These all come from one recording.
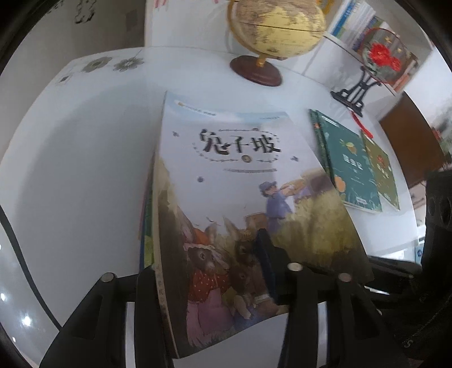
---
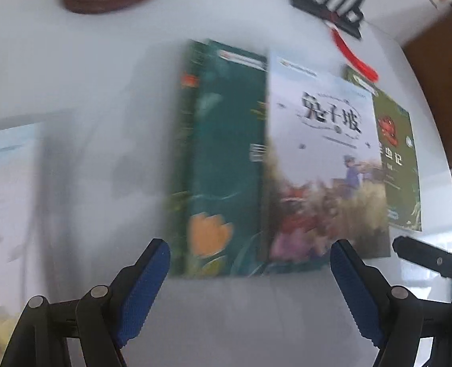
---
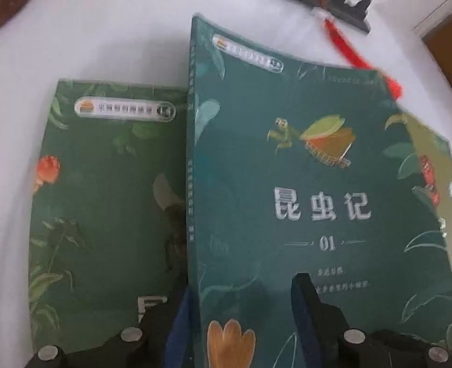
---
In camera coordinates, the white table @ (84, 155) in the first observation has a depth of 17.5 cm.
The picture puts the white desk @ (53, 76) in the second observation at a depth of 16.6 cm.
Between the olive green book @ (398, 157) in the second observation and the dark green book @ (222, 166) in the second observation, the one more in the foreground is the dark green book.
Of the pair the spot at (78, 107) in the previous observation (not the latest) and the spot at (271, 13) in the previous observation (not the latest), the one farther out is the spot at (271, 13) in the previous observation (not the latest).
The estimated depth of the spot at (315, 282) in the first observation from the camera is 6.4 cm.
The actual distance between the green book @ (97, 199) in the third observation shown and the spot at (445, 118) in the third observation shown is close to 42.7 cm.
